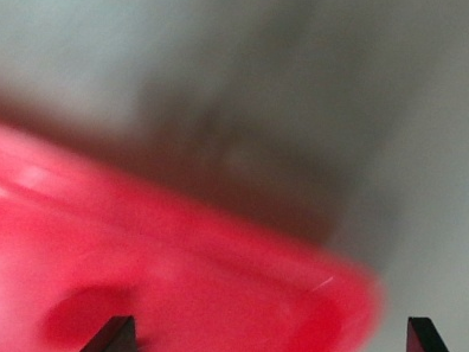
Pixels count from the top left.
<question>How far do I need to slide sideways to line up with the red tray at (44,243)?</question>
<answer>That's 112 mm left.</answer>
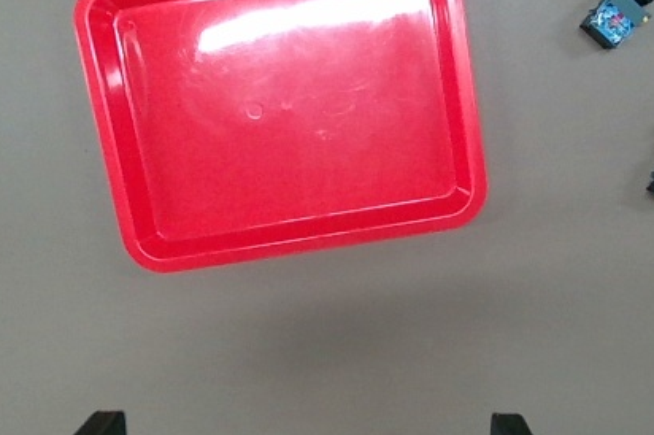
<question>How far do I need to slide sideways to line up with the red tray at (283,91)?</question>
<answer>That's 51 mm left.</answer>
